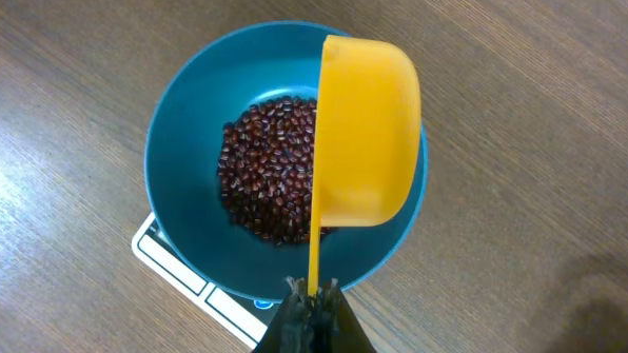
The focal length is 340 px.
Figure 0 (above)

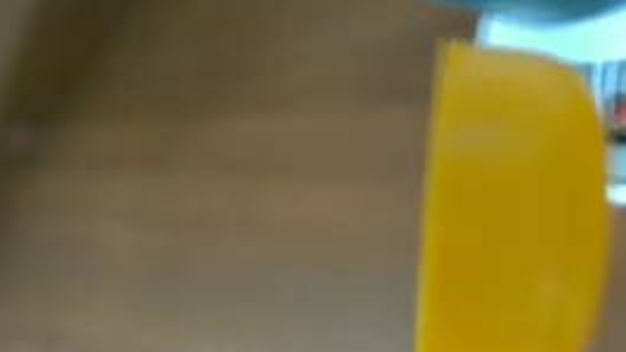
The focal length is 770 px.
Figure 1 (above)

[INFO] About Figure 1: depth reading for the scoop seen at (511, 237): 0.091 m.
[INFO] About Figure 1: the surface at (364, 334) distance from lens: 0.416 m.
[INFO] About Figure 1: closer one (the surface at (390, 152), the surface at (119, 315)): The surface at (390, 152).
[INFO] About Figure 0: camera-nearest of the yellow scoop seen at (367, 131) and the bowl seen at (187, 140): The yellow scoop.
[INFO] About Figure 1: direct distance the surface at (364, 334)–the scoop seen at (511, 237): 0.335 m.
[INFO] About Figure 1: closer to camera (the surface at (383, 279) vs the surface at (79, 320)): The surface at (383, 279).
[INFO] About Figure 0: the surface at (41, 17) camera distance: 0.316 m.
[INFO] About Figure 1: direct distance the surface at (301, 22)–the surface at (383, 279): 0.213 m.
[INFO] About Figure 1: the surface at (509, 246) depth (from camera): 0.091 m.
